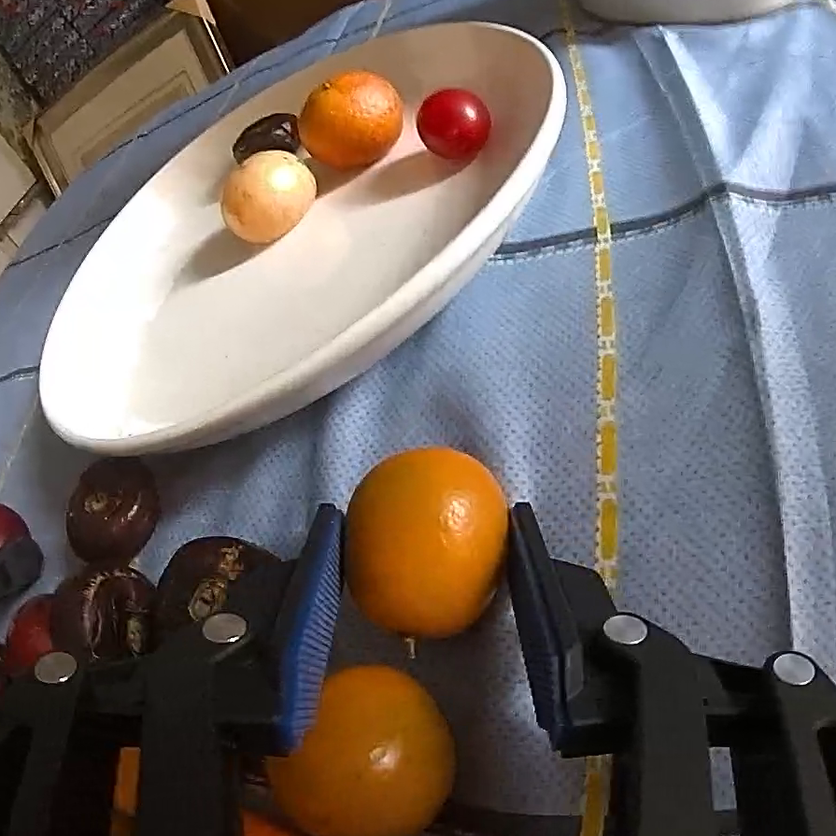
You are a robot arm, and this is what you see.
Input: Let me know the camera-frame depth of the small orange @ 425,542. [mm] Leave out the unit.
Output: 105
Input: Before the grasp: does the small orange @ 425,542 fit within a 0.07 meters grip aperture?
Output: yes
